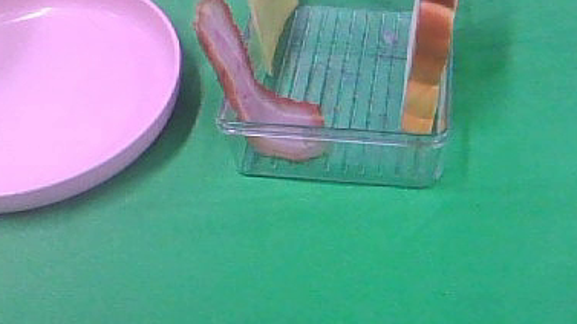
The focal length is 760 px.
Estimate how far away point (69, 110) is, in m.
0.487
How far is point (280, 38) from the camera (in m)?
0.541
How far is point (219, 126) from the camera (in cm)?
44.2
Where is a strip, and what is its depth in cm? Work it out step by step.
Location: (256, 104)
Edges: (194, 22), (313, 158)
Size in the image = sqrt((313 - 194)^2 + (158 - 22)^2) = 181 px
Real size: about 10.2 cm
Distance from the camera = focal length * real size / size in the image = 760 * 10.2 / 181 = 42.8 cm
